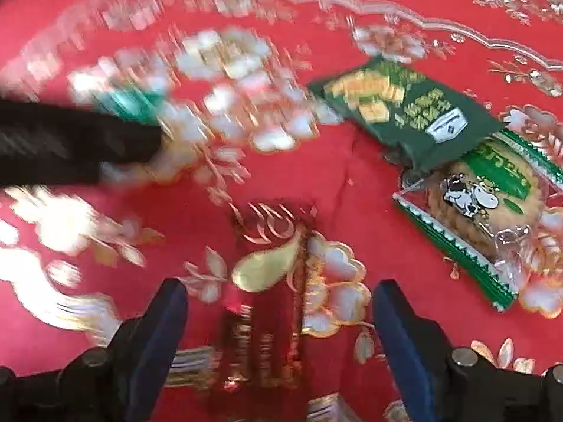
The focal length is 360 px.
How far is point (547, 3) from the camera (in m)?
0.271
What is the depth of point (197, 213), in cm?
15.6
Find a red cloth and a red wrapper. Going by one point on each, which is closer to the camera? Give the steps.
Red cloth: at (488, 21), depth ≈ 23.9 cm
Red wrapper: at (261, 380), depth ≈ 11.7 cm
Comparison: 11.7 < 23.9
Answer: red wrapper
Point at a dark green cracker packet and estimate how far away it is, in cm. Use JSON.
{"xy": [419, 117], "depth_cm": 15.1}
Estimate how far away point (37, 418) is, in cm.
5.5
